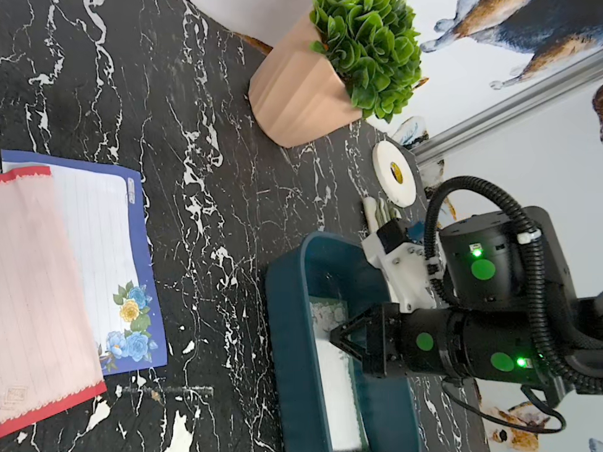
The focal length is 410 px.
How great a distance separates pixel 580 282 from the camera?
0.80 meters

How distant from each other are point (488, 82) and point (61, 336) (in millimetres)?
829

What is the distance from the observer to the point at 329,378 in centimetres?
46.7

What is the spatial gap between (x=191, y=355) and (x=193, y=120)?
0.24 m

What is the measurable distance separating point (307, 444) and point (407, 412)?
0.16 metres

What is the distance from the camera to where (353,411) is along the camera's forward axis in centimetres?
48.7

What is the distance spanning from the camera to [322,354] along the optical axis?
1.547 ft

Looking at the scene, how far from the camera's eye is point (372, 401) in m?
0.51

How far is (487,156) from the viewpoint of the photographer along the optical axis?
94.0cm

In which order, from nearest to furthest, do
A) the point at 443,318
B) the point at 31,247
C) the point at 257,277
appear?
the point at 31,247 < the point at 443,318 < the point at 257,277

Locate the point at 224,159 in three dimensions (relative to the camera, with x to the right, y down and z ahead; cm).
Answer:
(-9.1, -7.1, 47.3)

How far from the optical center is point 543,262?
33.3 cm

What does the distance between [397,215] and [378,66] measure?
1.072 ft

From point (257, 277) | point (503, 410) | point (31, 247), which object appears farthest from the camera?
point (503, 410)

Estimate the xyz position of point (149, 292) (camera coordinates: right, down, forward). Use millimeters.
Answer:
(-129, 53, 331)

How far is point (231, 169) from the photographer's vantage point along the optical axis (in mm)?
477

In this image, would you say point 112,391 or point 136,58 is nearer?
point 112,391

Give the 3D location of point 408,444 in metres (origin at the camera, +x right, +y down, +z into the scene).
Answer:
(0.110, 0.221, 0.472)

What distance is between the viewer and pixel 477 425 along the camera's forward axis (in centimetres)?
75.9

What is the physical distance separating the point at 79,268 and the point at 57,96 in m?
0.15

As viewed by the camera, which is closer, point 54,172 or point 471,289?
point 54,172

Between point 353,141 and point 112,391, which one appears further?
point 353,141

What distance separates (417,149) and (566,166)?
0.26 meters
